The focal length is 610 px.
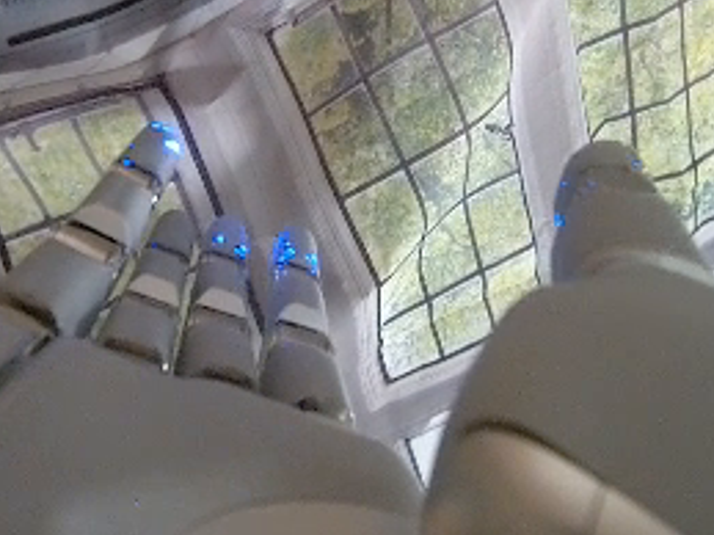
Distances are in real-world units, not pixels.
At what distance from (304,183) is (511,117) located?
18.1cm

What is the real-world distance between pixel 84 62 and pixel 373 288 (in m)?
0.284

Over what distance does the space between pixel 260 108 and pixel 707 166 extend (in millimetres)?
426

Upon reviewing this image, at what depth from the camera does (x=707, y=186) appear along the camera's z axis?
2.058 ft

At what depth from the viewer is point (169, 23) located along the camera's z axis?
465mm

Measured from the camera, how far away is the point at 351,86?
47.6cm

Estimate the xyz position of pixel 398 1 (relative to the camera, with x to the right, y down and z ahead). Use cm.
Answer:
(2.9, -18.8, 46.6)

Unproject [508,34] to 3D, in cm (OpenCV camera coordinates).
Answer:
(11.2, -16.5, 47.7)

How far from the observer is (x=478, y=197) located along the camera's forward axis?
542 millimetres

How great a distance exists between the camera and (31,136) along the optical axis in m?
0.426

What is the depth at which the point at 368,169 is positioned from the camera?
1.555 feet

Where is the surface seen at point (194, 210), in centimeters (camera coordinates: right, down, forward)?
(-13.5, -4.3, 48.7)

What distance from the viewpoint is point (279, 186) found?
48.7 cm

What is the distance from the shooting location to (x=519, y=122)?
52.7cm

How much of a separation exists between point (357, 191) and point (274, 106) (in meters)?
0.097

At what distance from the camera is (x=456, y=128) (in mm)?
481
